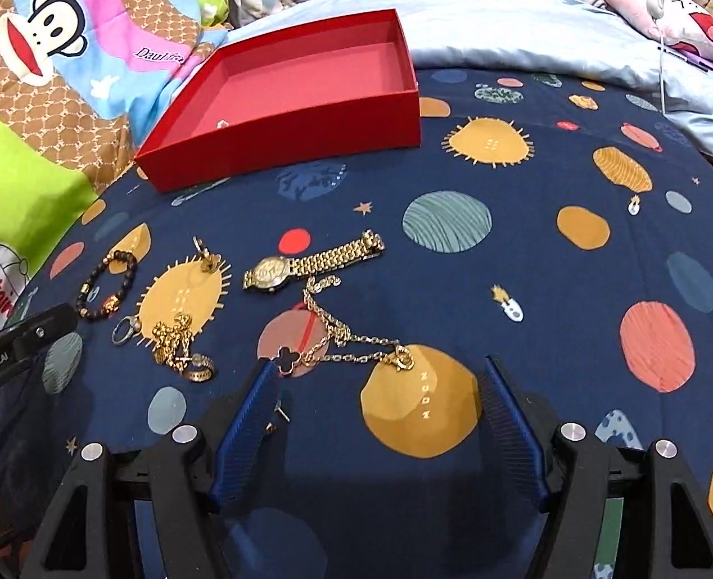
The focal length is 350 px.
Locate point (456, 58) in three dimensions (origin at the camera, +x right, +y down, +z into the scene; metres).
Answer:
(0.120, -0.285, 0.348)

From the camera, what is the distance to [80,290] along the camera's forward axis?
0.215 metres

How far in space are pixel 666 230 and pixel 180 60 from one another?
726mm

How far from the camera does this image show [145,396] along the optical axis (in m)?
0.152

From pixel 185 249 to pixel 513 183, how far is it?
0.729 feet

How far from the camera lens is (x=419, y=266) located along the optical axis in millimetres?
173

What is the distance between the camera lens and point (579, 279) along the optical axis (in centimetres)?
14.8

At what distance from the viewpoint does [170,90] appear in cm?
43.3

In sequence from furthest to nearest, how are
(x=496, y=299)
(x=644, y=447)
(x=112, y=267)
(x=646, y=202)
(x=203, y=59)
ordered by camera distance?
(x=203, y=59) > (x=112, y=267) > (x=646, y=202) > (x=496, y=299) > (x=644, y=447)

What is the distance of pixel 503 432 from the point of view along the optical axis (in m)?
0.089

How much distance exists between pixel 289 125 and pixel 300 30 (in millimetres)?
246

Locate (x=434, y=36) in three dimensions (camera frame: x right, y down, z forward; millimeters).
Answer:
(102, -347, 376)

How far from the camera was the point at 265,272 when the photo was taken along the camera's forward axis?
183mm

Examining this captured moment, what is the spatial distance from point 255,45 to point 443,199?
366 millimetres

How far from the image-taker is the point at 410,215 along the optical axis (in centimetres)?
19.7

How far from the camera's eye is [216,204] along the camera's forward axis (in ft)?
0.791

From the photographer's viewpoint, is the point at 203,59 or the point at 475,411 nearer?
the point at 475,411

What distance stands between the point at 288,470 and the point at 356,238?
4.95 inches

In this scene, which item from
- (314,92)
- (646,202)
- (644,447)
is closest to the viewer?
(644,447)

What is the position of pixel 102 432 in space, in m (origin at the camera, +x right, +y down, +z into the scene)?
(-0.138, 0.078, 0.140)

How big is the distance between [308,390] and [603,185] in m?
0.224

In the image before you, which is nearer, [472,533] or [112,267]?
[472,533]

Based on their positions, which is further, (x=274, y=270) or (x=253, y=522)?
(x=274, y=270)
